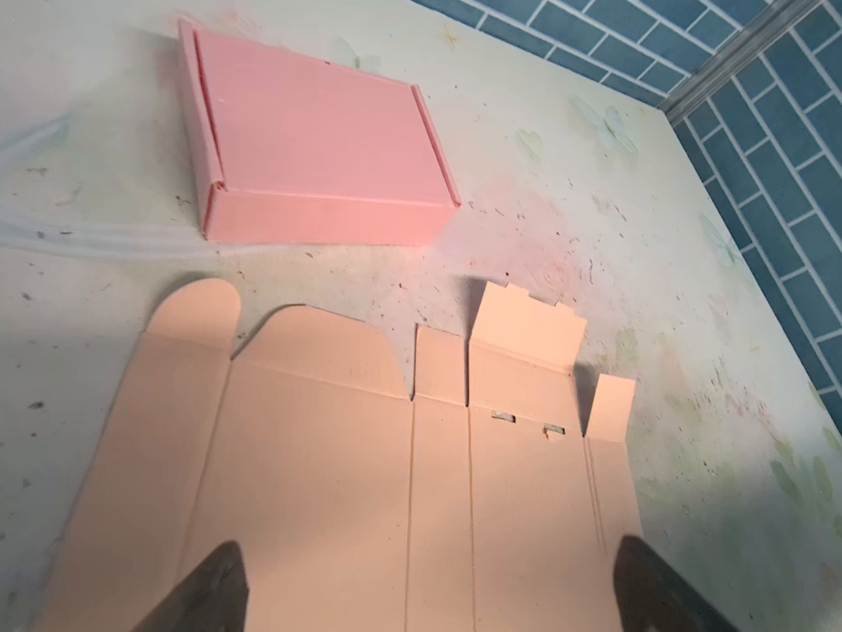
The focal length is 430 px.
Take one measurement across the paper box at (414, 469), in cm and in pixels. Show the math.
Actual size ≈ 32.8 cm
Opposite edges: (90, 469), (628, 469)
Size in the image = 628 − 90 = 538 px
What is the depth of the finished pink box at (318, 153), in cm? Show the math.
Actual size ≈ 11.0 cm
Opposite edges: (318, 242), (320, 60)
Size in the image = √((320 − 318)² + (242 − 60)²) = 182 px
Distance = focal length × actual size ÷ size in the image = 430 × 11.0 ÷ 182 = 26.0 cm
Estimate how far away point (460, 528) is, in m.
0.24
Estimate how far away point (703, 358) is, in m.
0.46
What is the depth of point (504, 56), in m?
0.51
